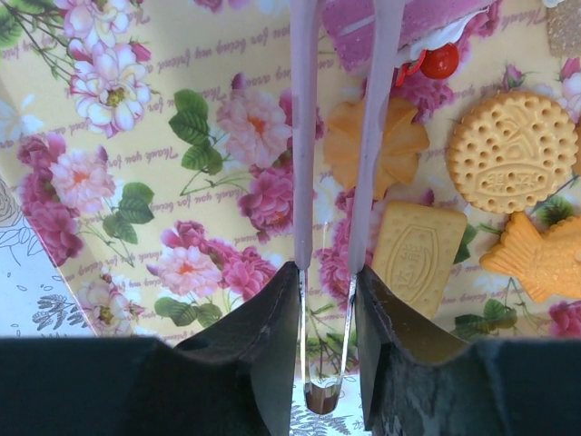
For someone behind the camera facing the same way, is the stamped rectangular biscuit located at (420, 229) on their right-hand side?
Answer:
Yes
Say someone nudges the floral tray located at (123, 94) straight away from the middle of the picture. Would it slide left or right?
Answer:
Left
